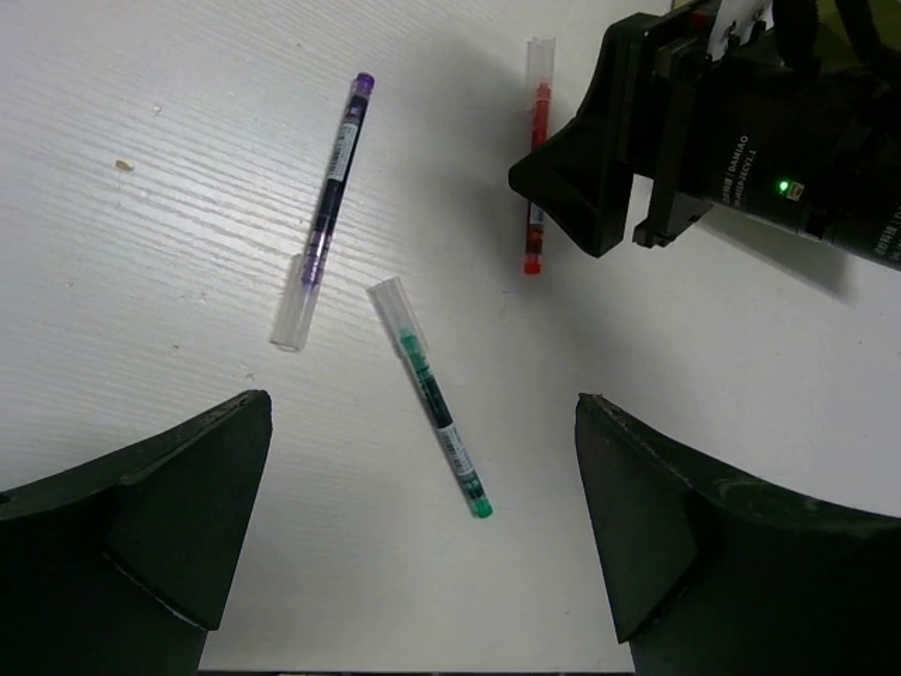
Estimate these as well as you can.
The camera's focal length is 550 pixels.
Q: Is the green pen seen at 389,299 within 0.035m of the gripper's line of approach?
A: nope
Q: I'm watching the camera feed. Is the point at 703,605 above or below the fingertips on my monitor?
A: below
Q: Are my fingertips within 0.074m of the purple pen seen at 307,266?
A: nope
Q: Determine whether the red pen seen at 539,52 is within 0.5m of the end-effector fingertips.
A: yep
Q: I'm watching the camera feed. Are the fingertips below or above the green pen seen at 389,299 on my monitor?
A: below
